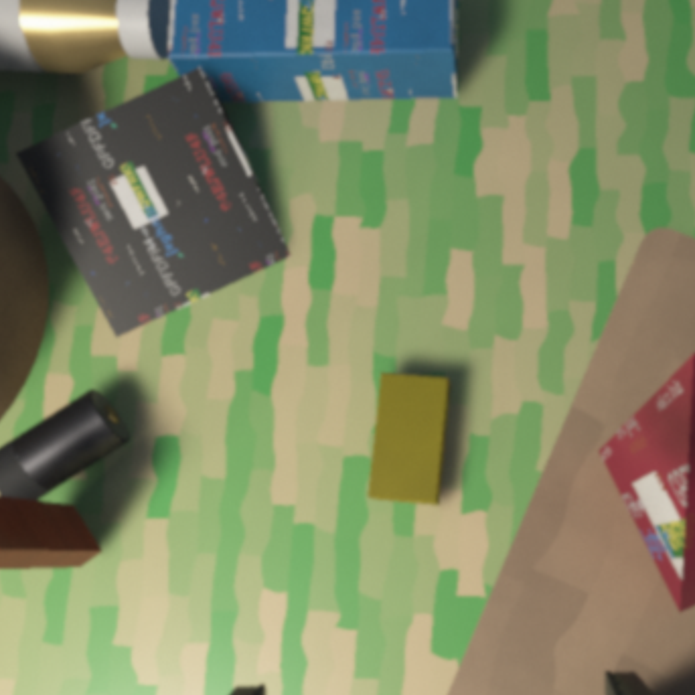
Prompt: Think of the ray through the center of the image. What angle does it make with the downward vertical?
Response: 16 deg

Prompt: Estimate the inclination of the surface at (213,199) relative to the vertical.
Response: 66 deg

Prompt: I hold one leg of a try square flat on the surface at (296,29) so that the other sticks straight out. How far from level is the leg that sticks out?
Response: 90 deg

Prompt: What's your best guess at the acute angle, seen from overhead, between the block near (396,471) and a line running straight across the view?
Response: 83 deg

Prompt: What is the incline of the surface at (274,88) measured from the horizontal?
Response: 90 deg

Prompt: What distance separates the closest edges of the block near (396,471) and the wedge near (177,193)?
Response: 68 mm

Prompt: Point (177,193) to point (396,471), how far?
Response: 148 mm

